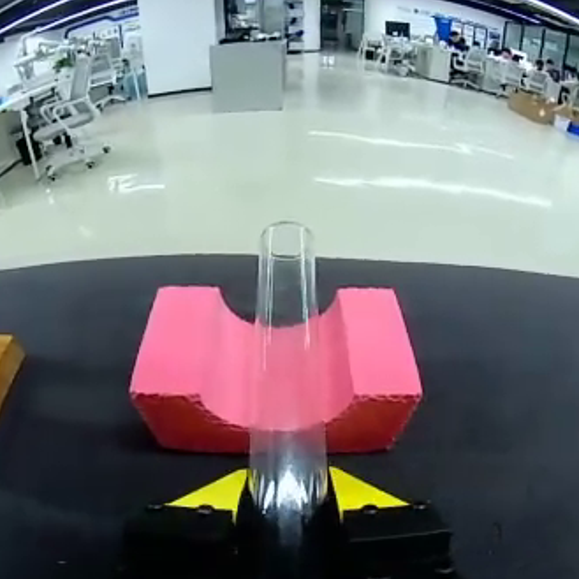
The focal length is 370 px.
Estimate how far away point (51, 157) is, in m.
2.457
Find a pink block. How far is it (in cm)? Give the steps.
Pixel: (190, 381)
Edge pixels: (134, 369), (416, 369)
Size in pixels = 416 - 134 = 282 px
Real size ~ 7.9 cm
Depth = focal length * real size / size in pixels = 370 * 7.9 / 282 = 10.4 cm
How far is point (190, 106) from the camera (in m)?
3.390
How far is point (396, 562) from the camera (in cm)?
7.0
